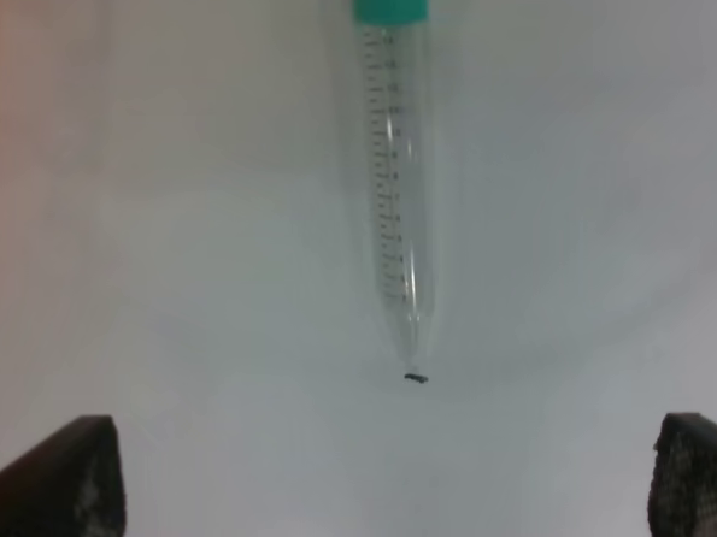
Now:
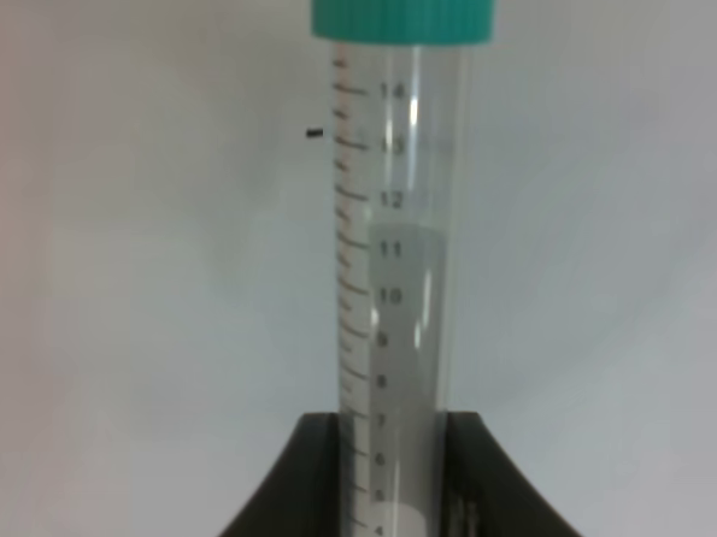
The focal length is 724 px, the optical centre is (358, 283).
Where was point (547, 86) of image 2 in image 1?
out of view
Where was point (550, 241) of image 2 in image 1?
[629, 95]
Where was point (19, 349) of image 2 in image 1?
[91, 208]
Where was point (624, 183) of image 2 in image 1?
[710, 31]
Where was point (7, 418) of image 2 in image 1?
[80, 277]
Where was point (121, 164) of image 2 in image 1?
[189, 15]
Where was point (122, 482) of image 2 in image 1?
[191, 342]
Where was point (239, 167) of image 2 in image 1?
[307, 17]
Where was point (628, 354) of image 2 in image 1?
[706, 216]
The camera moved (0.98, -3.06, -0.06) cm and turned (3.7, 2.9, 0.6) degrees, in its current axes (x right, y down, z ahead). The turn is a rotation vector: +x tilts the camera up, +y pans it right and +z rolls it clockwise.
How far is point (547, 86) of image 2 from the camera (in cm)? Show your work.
In image 1: out of view, so can't triangulate
Estimated depth: about 22.3 cm
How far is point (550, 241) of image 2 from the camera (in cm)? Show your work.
In image 1: (629, 95)
Lens distortion: small
Corrected for the turn = (629, 95) rotated by (-3.7, -2.9, -0.6) degrees = (583, 144)
Parallax in y = 144 - 241 = -97 px
Pixels from centre = 144 - 283 = -139 px
Depth = (focal length * move down - pixels from centre * move ahead) / parallax = (724 * (-3.06) - (-139) * (-0.06)) / (-97) = (-2215.44 - 8.34) / (-97) = -2223.78 / (-97) = 22.9 cm
